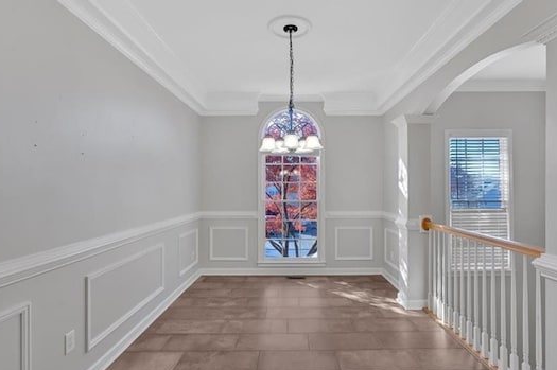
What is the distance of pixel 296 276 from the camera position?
549 cm

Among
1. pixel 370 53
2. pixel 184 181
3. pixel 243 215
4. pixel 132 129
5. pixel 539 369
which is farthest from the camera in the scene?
pixel 243 215

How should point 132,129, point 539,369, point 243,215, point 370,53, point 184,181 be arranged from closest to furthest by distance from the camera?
point 539,369, point 132,129, point 370,53, point 184,181, point 243,215

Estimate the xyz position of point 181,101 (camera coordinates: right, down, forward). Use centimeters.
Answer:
(-131, -114, 471)

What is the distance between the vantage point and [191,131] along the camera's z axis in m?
5.16

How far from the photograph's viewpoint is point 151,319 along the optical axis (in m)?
3.62

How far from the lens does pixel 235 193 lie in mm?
5672

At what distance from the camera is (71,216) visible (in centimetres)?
231

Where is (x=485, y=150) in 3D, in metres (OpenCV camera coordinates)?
(2.96, -0.50, 4.76)

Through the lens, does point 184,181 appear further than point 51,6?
Yes

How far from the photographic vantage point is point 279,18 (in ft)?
9.80

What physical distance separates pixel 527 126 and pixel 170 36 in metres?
4.83

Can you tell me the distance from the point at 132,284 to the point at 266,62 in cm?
281

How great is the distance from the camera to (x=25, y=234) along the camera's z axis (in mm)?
1928

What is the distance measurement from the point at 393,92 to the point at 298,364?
11.5 ft

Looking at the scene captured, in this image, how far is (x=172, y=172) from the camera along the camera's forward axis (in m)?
4.29

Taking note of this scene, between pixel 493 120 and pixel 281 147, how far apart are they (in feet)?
10.7

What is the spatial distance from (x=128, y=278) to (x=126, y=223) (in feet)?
1.71

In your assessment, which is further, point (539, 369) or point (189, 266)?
point (189, 266)

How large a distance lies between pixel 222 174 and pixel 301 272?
82.5 inches

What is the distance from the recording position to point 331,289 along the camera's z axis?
4.71 metres

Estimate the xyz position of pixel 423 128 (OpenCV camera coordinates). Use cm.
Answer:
(172, -66, 397)

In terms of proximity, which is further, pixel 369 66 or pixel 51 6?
pixel 369 66
